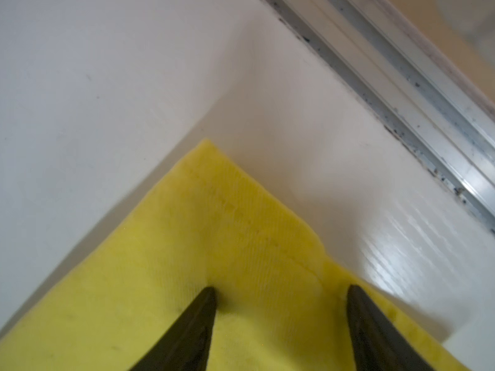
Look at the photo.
What forward distance along the approach axis separates the fingertips from the bright yellow cotton trousers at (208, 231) in inches? Just the number.
0.7
Operator check: the bright yellow cotton trousers left or right of TCP?
left
Quick one: in the hand's frame, is the bright yellow cotton trousers up or down from the tool line, and how far in inches? Just the number. Use signs: + is up.
0.9
